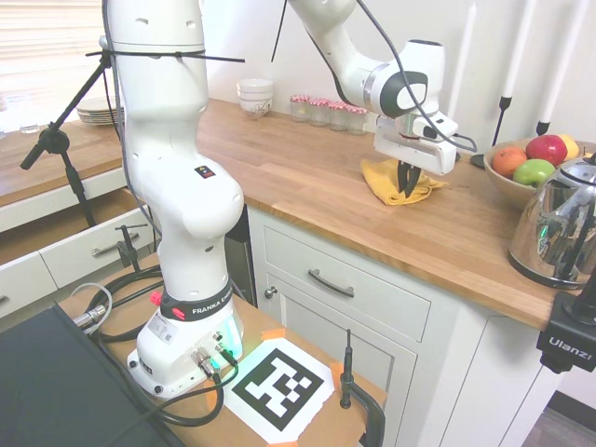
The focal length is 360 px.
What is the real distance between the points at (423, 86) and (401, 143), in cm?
16.6
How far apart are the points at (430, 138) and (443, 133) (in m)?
0.026
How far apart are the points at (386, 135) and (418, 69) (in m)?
0.193
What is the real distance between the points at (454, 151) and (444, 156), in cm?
3.4
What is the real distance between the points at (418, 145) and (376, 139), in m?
0.116
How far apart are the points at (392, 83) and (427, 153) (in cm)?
19.4
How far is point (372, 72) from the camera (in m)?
0.693
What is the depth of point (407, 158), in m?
0.832
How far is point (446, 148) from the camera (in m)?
0.746
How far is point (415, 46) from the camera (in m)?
0.684
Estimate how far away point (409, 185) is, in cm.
86.9
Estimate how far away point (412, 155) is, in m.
0.819
